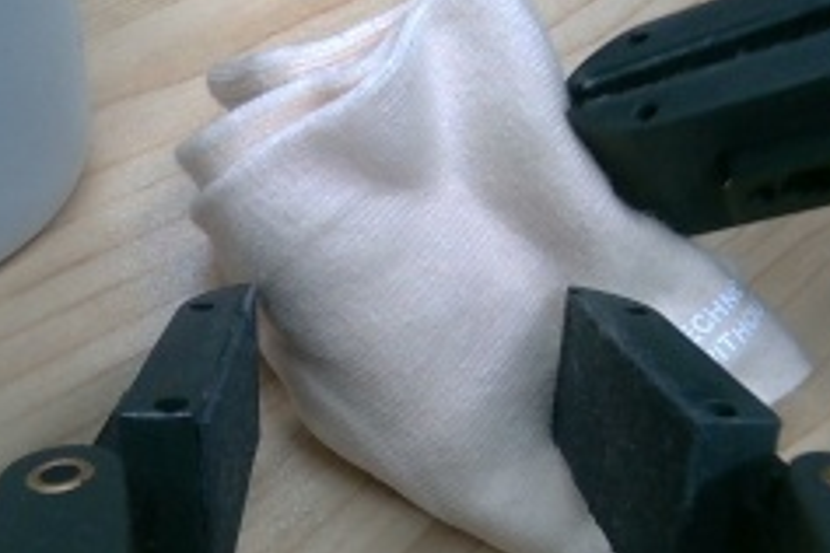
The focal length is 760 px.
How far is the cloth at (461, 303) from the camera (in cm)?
9.4
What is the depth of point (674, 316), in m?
0.093
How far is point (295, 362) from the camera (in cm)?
9.4
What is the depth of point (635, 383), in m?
0.074
